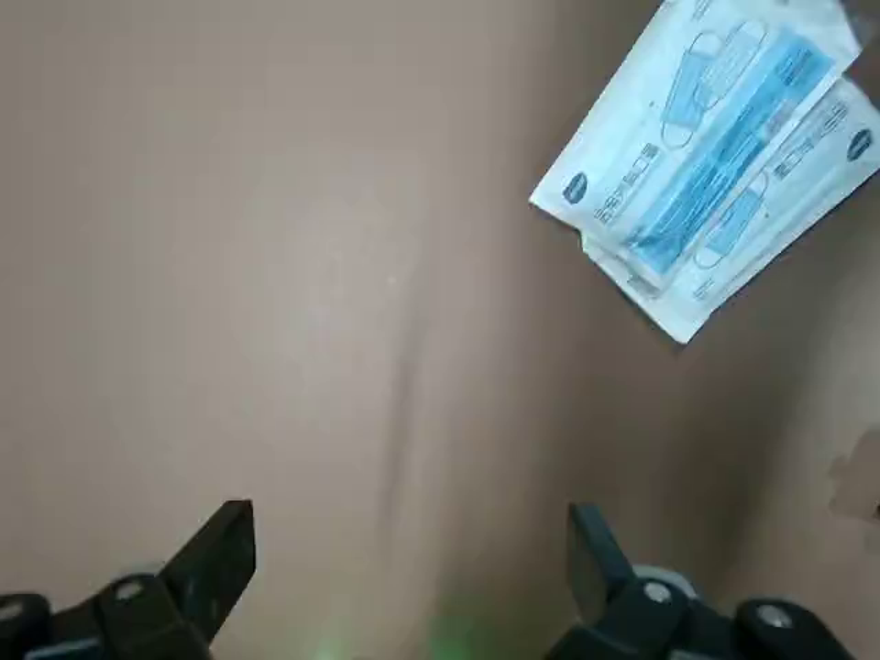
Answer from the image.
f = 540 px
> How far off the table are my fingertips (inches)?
14.6 in
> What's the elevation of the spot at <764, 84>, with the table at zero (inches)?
0.8 in
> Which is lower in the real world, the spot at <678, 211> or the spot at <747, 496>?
the spot at <747, 496>
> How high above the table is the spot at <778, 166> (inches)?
0.6 in
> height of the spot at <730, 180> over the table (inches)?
0.8 in
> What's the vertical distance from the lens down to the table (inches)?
19.7 in
